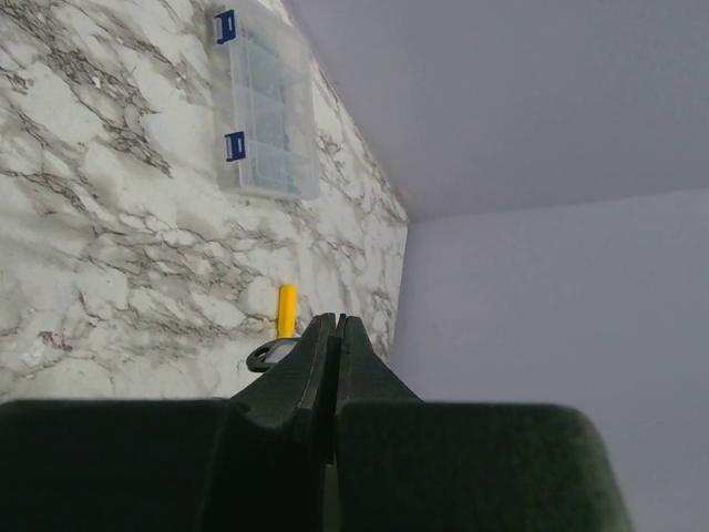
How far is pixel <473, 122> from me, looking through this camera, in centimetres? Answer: 71.1cm
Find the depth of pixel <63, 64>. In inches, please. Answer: 12.2in
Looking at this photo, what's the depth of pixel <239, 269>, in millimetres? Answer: 467mm
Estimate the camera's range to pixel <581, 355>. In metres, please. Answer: 0.720m
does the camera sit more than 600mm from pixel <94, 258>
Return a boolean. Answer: false
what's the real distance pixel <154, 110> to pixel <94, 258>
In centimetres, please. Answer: 14.5cm
